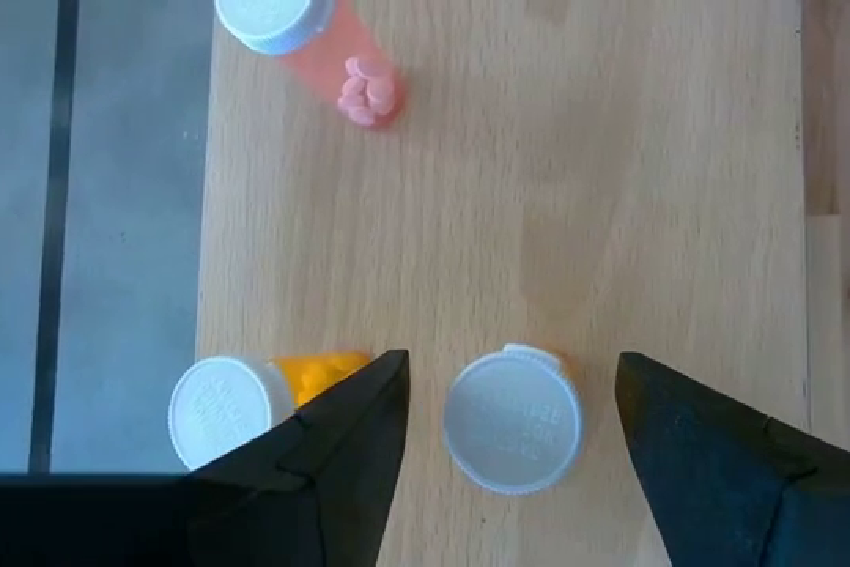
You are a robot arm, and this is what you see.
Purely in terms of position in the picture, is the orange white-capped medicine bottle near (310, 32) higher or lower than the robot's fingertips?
Higher.
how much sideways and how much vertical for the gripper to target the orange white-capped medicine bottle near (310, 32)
49 mm left and 71 mm up.
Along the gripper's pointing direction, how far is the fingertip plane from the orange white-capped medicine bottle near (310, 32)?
Around 35 mm.
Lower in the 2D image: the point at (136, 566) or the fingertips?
The point at (136, 566).
